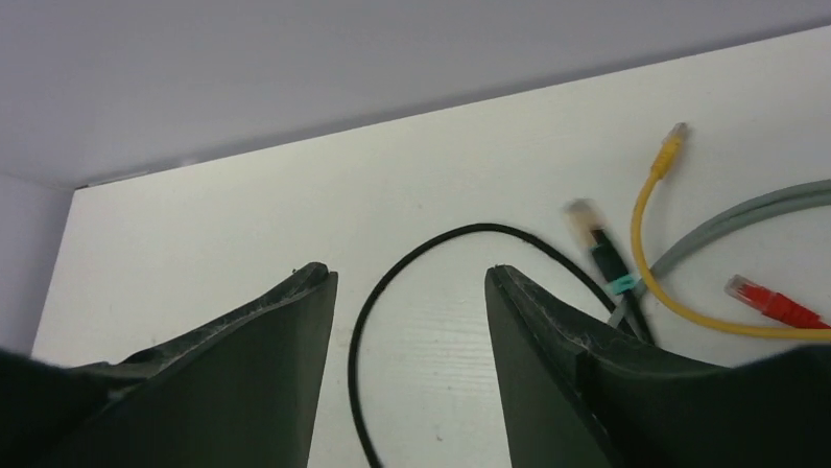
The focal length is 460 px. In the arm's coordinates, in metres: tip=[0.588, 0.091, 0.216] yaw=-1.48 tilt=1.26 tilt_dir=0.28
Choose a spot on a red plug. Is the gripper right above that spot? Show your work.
Red plug: at (763, 300)
Spot straight below the gripper: (556, 327)
Offset right in the image ≈ 0.119 m
Offset up in the image ≈ 0.008 m
Image right, in the arm's axes = (cos(yaw), sin(yaw)) = (cos(-1.48), sin(-1.48)) = (0.091, -0.996)
Image up, in the arm's axes = (-sin(yaw), cos(yaw)) = (0.996, 0.091)
Move = offset right × image right + offset up × image up = 0.119 × (0.091, -0.996) + 0.008 × (0.996, 0.091) = (0.019, -0.118) m
New position = tip + move = (0.588, 0.091) + (0.019, -0.118) = (0.607, -0.027) m
Length of the move = √(0.019² + (-0.118)²) = 0.120 m
Lined up (within 0.02 m)? 0.120 ≥ 0.02, so no
